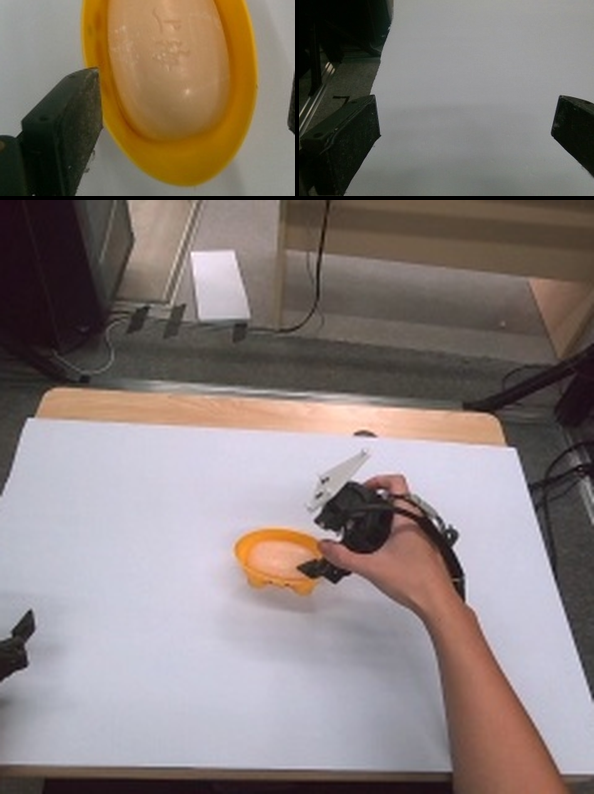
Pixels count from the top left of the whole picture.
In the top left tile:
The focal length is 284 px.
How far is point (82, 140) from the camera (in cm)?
8.2
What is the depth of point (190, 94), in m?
0.124
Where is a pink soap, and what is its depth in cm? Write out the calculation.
Position in the image: (169, 48)
Edge pixels: (109, 69), (224, 36)
Size in the image = sqrt((224 - 109)^2 + (69 - 36)^2) = 120 px
Real size ≈ 5.6 cm
Depth = focal length * real size / size in the image = 284 * 5.6 / 120 = 13.3 cm
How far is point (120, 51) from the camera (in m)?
0.128
